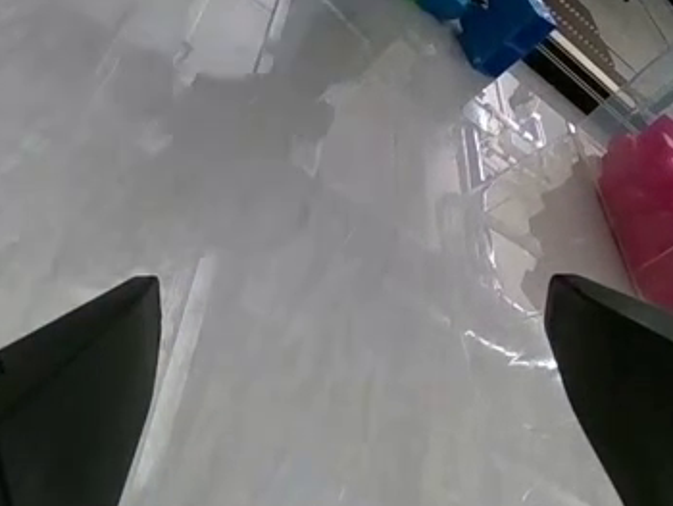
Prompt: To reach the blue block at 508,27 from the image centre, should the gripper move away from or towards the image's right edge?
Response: towards

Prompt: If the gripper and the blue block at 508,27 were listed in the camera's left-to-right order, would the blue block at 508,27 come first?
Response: no

